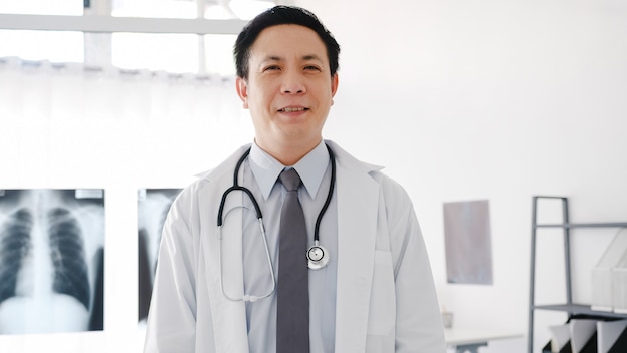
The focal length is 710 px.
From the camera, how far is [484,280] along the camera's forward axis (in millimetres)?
3926

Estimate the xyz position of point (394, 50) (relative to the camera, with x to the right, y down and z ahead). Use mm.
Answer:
(515, -803, 4520)

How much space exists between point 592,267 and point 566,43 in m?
1.07

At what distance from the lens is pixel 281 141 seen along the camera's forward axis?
4.64 ft

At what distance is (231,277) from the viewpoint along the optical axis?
1.39 meters

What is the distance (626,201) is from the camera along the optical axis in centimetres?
311

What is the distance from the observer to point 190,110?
9.43 feet

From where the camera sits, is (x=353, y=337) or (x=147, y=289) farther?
(x=147, y=289)

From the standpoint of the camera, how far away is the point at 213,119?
113 inches

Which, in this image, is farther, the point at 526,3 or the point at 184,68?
the point at 526,3

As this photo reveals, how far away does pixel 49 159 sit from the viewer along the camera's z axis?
2752mm

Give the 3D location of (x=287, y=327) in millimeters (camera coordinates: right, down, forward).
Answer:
(-47, 279, 1310)

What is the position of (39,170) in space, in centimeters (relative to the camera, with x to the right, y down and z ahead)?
(-106, -2, 274)

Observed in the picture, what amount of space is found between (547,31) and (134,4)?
1.98 m

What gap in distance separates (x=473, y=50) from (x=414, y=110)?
0.57 m

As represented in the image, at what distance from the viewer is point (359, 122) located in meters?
4.70

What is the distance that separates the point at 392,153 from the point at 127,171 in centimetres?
211

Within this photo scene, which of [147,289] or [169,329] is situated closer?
[169,329]

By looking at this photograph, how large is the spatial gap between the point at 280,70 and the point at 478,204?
8.99 ft

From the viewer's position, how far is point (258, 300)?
1.38 metres

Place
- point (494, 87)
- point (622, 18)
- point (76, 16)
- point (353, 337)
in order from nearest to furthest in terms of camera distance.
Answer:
point (353, 337)
point (76, 16)
point (622, 18)
point (494, 87)

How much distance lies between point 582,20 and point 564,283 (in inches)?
49.3

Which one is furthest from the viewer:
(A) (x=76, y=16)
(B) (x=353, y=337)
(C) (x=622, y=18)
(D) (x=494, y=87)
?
(D) (x=494, y=87)
